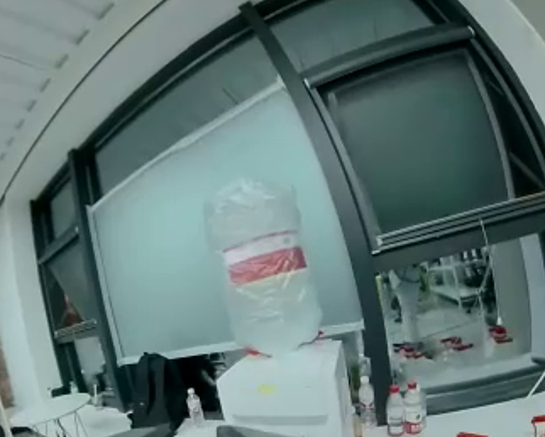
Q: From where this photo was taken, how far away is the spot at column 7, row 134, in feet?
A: 5.4 ft.
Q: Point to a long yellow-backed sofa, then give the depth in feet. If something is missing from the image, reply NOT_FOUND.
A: NOT_FOUND
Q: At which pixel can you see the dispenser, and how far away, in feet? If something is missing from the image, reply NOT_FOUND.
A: column 293, row 388, 1.7 ft
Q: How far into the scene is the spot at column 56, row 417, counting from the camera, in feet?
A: 2.2 ft.
